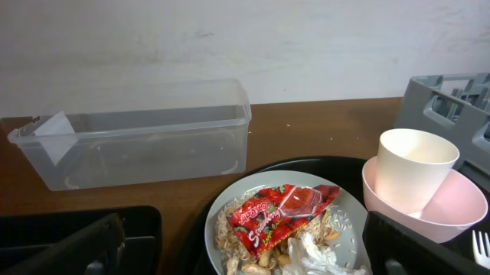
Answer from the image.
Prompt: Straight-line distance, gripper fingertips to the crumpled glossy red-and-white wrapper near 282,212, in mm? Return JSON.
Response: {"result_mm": 175}

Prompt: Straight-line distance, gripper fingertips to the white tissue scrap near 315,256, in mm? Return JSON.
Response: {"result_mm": 164}

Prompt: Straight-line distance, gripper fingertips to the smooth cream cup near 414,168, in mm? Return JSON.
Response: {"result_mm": 236}

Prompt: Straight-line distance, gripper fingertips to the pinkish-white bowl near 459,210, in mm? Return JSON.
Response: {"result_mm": 300}

